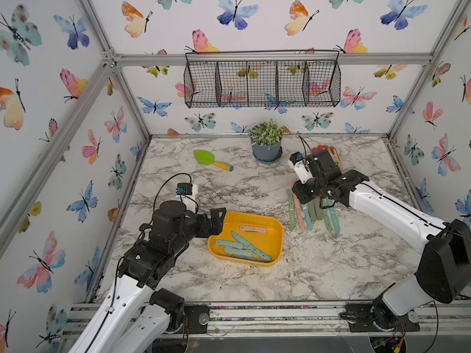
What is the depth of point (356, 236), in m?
0.923
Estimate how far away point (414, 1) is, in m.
0.831
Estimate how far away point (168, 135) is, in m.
1.267
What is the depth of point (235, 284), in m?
0.821
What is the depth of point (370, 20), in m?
0.879
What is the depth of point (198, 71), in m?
0.972
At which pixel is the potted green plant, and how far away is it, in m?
(266, 137), 1.012 m
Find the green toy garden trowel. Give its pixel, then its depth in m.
(206, 157), 1.155 m
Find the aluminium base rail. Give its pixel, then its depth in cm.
(227, 319), 76.6 cm
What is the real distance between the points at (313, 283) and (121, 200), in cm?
81.1
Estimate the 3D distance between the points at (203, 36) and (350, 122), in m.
0.750
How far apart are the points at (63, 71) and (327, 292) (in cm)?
104.7
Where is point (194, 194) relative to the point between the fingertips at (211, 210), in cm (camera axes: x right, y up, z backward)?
-2.9, 6.0, 9.1
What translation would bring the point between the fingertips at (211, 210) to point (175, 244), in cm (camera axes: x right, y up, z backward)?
-5.0, -4.0, 18.2
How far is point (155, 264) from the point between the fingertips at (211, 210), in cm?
26.7
